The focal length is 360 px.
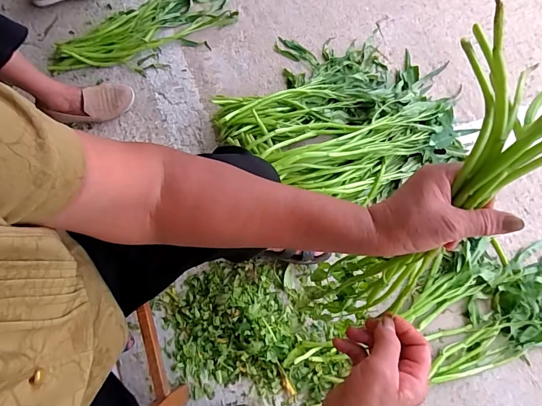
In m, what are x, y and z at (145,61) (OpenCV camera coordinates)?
(-0.339, -0.384, 0.946)

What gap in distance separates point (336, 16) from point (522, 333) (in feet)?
2.959

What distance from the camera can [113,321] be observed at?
0.357 m

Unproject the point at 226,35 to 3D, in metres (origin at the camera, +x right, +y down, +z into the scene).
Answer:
(-0.126, -0.471, 0.986)

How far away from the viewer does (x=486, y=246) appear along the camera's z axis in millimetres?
797

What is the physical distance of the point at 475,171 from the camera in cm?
27.6

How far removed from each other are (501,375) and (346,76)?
735 millimetres

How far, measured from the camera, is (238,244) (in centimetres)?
33.1

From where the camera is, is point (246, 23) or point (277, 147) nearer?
point (277, 147)

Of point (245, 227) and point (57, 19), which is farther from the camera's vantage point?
point (57, 19)

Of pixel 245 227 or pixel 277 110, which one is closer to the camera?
pixel 245 227

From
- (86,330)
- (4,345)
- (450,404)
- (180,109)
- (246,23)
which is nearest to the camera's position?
(4,345)

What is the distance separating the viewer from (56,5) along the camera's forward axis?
3.283 feet

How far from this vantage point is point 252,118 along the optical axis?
80.5cm

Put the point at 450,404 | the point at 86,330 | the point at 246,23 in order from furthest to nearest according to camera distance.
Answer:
the point at 246,23 > the point at 450,404 > the point at 86,330

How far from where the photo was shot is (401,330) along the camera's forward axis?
33.3 cm

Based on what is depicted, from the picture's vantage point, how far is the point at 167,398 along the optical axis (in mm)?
605

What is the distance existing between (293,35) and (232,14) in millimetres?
188

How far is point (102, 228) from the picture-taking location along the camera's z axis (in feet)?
1.000

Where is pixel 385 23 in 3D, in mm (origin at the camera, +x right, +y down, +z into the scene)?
(324, -508, 1000)

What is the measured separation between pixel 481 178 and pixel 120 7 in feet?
3.535

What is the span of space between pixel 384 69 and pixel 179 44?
0.563m

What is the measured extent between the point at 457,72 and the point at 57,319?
41.01 inches
